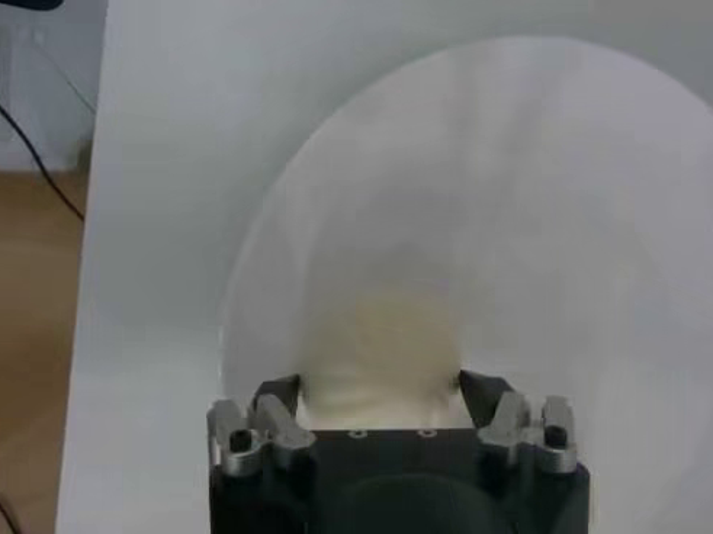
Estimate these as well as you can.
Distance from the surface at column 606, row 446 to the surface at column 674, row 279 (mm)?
100 mm
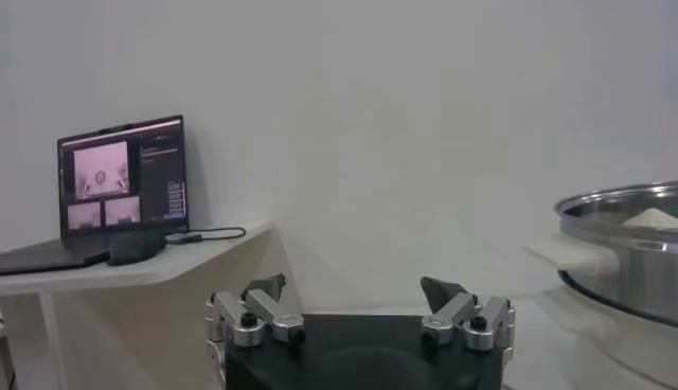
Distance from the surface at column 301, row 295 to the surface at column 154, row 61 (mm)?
661 mm
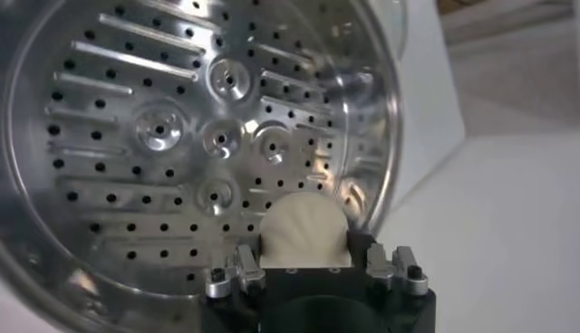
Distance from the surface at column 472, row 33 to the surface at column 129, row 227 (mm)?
1307 mm
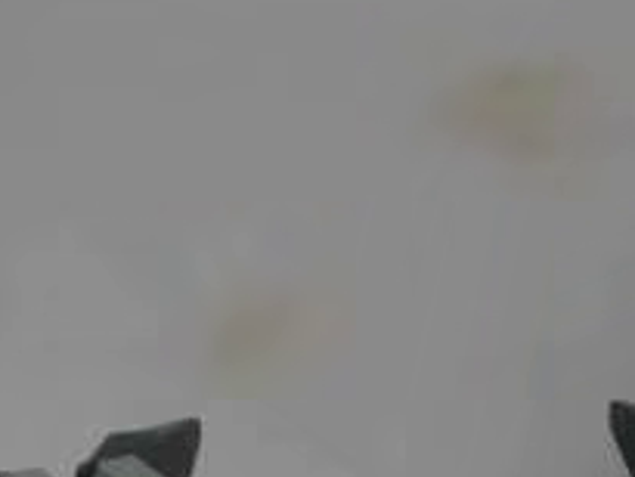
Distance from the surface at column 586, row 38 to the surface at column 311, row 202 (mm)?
220 mm
